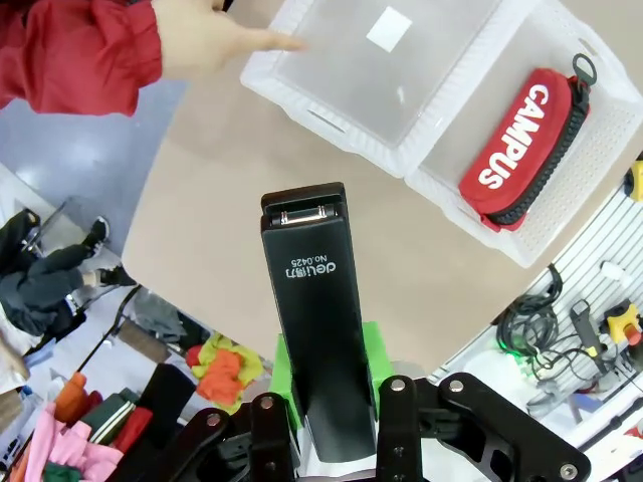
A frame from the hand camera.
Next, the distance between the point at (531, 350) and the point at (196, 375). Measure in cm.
about 154.2 centimeters
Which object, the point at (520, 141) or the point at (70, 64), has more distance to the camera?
the point at (520, 141)
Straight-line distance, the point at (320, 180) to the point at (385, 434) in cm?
about 42.8 centimeters
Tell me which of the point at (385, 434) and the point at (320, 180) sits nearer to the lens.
the point at (385, 434)
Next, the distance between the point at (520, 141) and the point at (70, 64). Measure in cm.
about 46.2 centimeters
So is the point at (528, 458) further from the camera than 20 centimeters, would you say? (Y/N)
N
